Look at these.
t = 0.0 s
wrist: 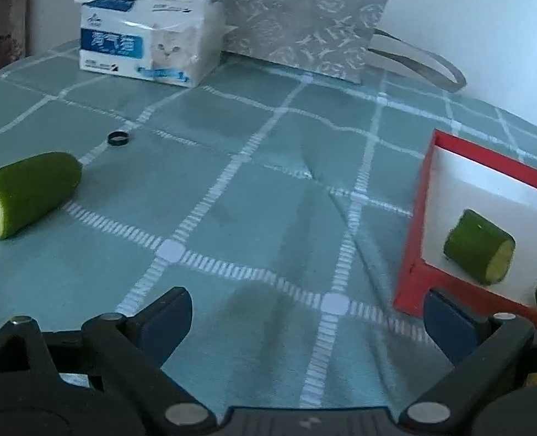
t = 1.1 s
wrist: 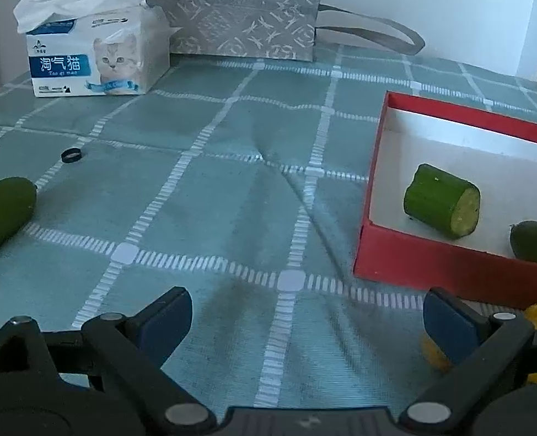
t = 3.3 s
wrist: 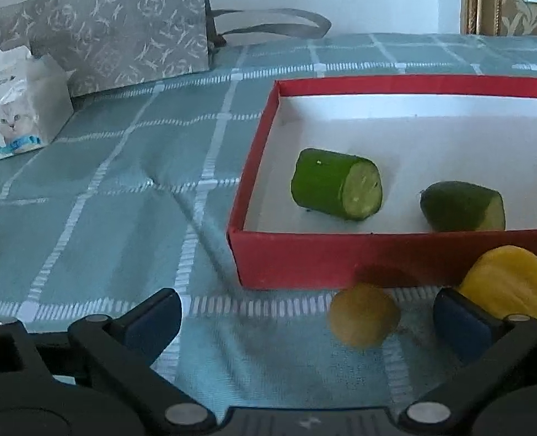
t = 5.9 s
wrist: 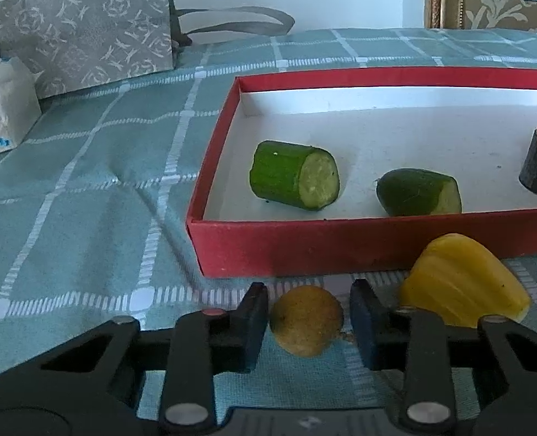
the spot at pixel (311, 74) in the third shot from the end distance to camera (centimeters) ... 44.1
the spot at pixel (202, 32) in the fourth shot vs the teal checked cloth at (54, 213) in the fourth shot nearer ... teal checked cloth at (54, 213) in the fourth shot
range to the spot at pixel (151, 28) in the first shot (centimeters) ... 34.3
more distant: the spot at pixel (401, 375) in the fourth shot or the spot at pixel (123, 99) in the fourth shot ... spot at pixel (123, 99) in the fourth shot
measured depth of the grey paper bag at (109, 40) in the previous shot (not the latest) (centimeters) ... 42.2
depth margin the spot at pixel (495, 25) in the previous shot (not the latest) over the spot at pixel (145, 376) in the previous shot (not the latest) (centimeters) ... 52.3
